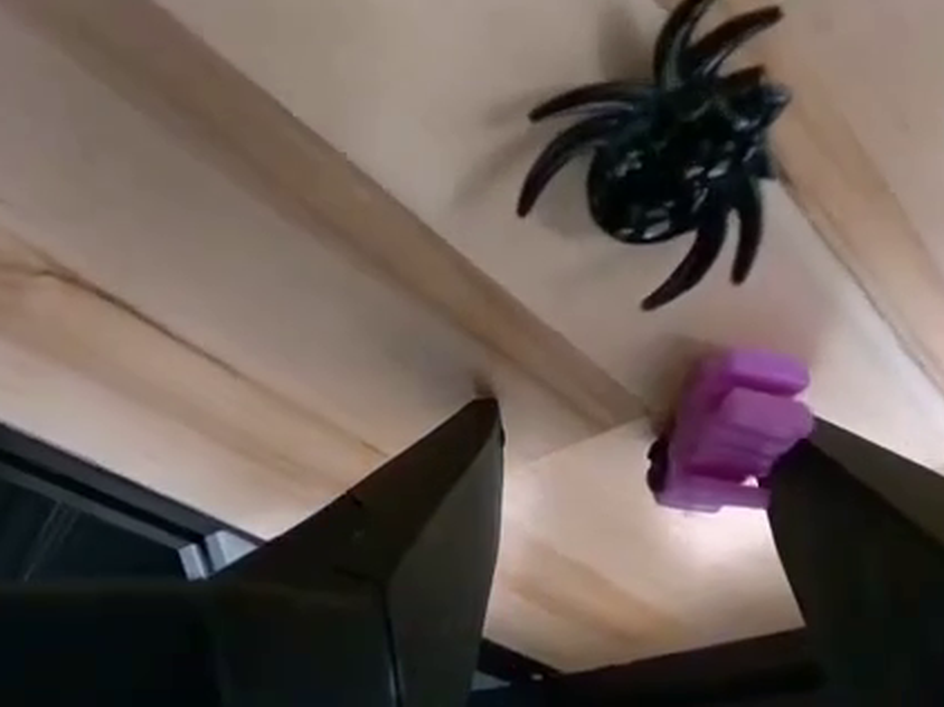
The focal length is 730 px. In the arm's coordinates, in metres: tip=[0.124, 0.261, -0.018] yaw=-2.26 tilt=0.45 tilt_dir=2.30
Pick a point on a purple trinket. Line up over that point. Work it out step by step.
Purple trinket: at (732, 435)
Where the gripper would land: (645, 426)
Offset right in the picture ≈ 0.010 m
Offset up in the picture ≈ 0.012 m
Picture right, in the arm's axes = (cos(yaw), sin(yaw)) = (cos(-2.26), sin(-2.26)) = (-0.636, -0.772)
Picture up, in the arm's axes = (-sin(yaw), cos(yaw)) = (0.772, -0.636)
Move = offset right × picture right + offset up × picture up = 0.010 × (-0.636, -0.772) + 0.012 × (0.772, -0.636) = (0.003, -0.015) m
Goal = tip + move = (0.124, 0.261) + (0.003, -0.015) = (0.127, 0.246) m
Distance to move = √(0.003² + (-0.015)²) = 0.015 m
Lined up already (within 0.02 m)? 0.015 < 0.02, so yes
